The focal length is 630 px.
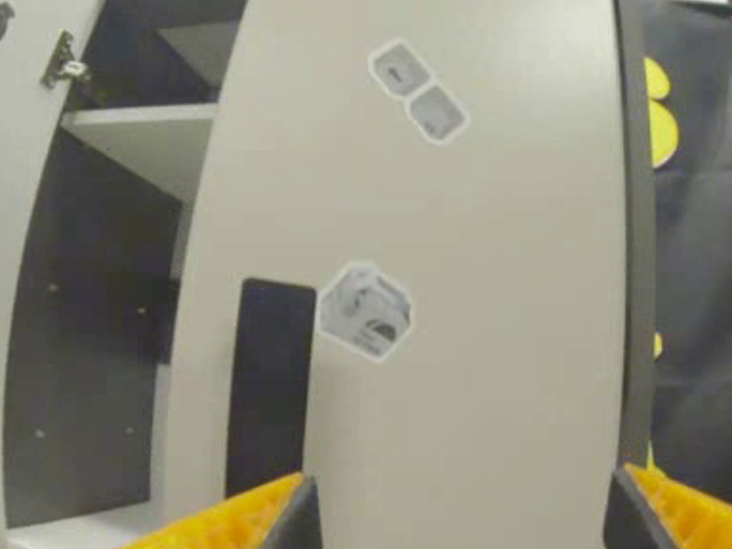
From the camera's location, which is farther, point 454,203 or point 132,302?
point 132,302

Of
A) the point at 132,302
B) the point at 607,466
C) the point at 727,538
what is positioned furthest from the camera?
the point at 132,302

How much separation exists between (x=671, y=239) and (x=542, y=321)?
2.091 ft

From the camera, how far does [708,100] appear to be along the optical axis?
0.89 meters

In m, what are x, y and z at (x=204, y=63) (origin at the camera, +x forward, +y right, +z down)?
(0.693, -0.205, -0.289)

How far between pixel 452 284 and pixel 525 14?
22.4 centimetres

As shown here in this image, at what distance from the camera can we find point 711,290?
813 millimetres

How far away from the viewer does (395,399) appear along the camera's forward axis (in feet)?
1.09

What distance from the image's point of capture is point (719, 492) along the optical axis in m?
0.75

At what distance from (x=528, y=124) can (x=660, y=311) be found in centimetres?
60.3

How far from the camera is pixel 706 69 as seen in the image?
90.9cm

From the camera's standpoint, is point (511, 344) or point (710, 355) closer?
point (511, 344)

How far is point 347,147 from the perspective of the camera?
1.144ft

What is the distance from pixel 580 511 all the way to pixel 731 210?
2.402 feet

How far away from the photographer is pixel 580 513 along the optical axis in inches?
12.48

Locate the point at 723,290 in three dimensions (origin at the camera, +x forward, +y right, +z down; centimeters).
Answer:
(80.6, 53.7, 3.4)

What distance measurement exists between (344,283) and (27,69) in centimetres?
37.2

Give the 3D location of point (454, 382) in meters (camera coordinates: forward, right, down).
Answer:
(0.336, 0.049, 0.069)

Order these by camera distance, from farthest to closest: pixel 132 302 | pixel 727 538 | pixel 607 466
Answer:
pixel 132 302
pixel 607 466
pixel 727 538

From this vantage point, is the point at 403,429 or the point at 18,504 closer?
the point at 403,429

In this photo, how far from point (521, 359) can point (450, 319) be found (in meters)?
0.05

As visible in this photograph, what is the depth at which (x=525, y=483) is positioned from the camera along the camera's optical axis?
324mm

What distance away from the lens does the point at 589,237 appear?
0.35m
